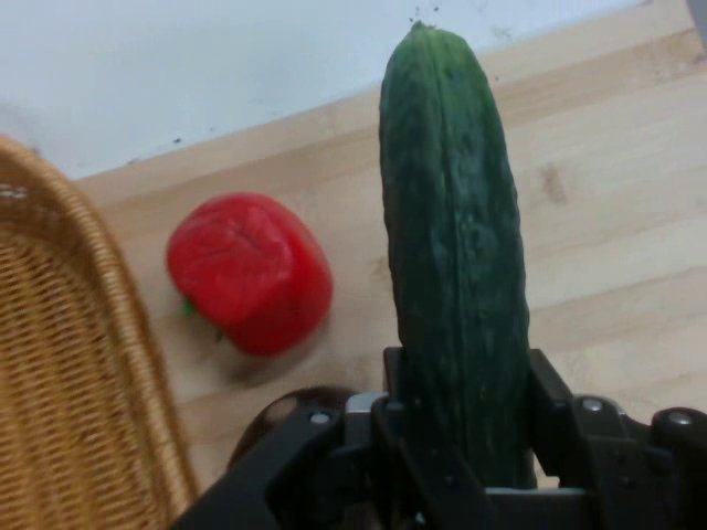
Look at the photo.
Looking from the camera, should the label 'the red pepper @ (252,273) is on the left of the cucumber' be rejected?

no

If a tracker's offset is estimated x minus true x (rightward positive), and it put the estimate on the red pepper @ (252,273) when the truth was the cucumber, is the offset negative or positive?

negative

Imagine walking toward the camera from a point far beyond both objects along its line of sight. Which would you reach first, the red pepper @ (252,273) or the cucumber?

the red pepper

